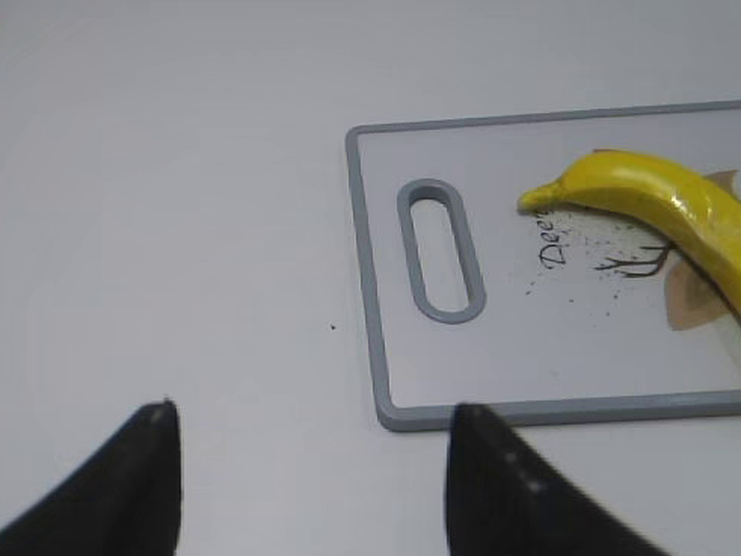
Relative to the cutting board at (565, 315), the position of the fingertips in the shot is lower.
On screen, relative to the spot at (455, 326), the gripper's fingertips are lower.
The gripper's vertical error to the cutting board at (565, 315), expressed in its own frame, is 9.5 cm down.
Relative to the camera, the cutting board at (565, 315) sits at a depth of 40.3 cm.
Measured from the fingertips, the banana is 36.5 cm away.
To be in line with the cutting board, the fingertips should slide 14.0 cm right.
